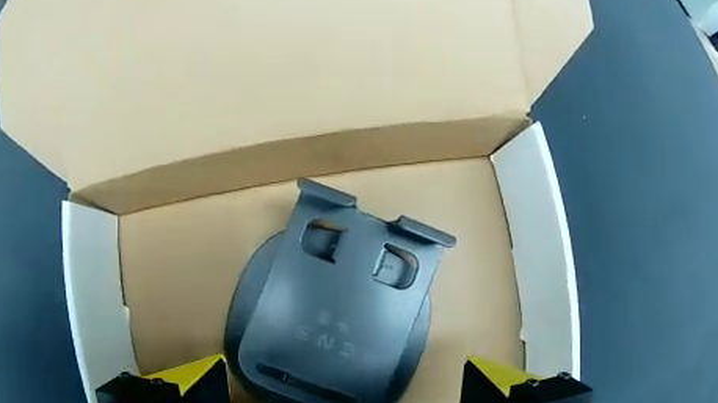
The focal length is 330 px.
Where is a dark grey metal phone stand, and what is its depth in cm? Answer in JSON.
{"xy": [329, 308], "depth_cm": 11.4}
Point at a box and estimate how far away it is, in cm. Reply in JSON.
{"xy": [353, 63], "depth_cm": 9.0}
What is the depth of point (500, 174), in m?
0.134
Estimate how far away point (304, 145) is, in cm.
11.0
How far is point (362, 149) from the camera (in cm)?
12.1
